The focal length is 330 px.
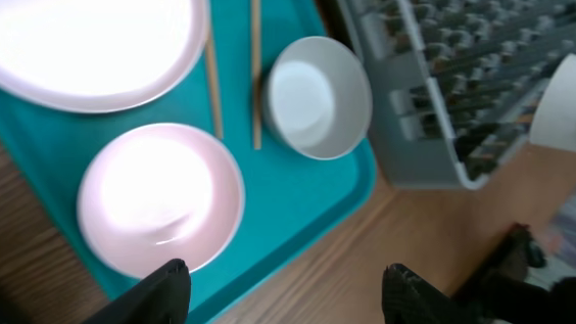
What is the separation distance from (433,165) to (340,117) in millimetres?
115

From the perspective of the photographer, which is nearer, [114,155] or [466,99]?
[114,155]

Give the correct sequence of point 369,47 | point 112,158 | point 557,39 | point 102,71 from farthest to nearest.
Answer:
1. point 557,39
2. point 369,47
3. point 102,71
4. point 112,158

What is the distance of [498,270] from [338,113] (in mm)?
381

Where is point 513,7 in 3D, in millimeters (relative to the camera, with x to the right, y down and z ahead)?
(365, -250, 530)

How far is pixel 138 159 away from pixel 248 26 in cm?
17.1

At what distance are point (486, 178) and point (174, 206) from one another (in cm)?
33.1

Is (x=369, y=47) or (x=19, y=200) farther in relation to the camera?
(x=369, y=47)

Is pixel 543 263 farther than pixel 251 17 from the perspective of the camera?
Yes

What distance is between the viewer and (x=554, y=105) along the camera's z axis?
0.261 m

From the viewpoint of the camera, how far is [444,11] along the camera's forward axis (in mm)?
455

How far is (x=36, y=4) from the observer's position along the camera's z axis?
0.248 meters

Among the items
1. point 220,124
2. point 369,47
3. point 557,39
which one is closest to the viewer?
point 220,124

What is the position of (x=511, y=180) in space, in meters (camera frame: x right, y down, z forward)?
(0.393, 0.032, 0.580)

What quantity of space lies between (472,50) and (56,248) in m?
0.561

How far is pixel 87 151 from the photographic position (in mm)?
268

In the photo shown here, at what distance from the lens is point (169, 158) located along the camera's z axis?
28.5 cm

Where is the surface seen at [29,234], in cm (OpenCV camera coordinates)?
(-19.9, 5.6, 25.2)

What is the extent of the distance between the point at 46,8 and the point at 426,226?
0.490 metres

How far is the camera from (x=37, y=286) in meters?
0.255

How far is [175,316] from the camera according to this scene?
8.5 cm

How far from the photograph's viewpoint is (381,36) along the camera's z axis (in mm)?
339

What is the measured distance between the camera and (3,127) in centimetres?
23.5
